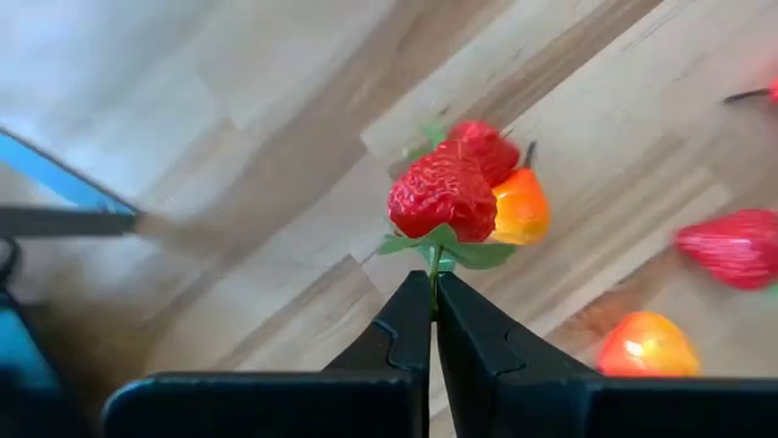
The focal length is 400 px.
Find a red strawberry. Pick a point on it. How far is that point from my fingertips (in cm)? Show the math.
Where the fingertips would meet: at (428, 290), depth ≈ 11.0 cm
Red strawberry: at (731, 242), depth ≈ 15.0 cm
Forward = object depth − fingertip depth = 15.0 − 11.0 = 4.0 cm
Right of the fingertips ≈ 12.1 cm
Down from the fingertips ≈ -1.1 cm
Distance = √(forward² + right² + down²) = √(4.0² + 12.1² + (-1.1)²) = 12.8 cm
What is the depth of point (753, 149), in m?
0.17
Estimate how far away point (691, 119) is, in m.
0.17
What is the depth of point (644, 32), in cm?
17.9
